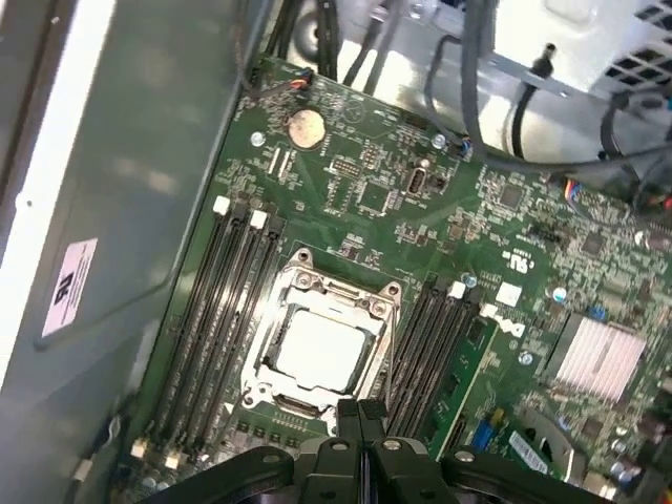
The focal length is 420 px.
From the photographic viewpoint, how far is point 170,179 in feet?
0.590

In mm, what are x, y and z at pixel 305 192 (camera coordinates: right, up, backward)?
(-17, 37, -237)

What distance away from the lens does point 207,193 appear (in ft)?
0.773

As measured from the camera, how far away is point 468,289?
0.233 meters

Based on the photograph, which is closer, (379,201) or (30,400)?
(30,400)

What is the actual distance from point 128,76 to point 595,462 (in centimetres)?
33.1

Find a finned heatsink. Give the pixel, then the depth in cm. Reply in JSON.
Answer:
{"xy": [604, 357], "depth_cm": 24.5}

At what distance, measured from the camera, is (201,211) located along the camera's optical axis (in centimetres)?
23.8

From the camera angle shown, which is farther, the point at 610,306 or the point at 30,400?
the point at 610,306

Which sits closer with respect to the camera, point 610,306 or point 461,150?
point 461,150

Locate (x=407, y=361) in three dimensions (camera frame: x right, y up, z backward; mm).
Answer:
(44, -62, -250)

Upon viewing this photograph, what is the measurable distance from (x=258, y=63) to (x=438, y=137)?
10.7 cm

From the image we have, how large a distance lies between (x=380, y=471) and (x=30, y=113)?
0.112m

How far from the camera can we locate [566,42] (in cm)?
15.1

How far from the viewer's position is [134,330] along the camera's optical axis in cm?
20.8

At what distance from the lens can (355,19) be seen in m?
0.241

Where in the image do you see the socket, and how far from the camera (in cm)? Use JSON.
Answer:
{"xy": [320, 341], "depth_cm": 24.1}

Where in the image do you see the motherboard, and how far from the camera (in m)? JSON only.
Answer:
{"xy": [419, 211], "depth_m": 0.241}

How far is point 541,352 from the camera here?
256mm

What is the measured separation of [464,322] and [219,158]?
0.170 metres
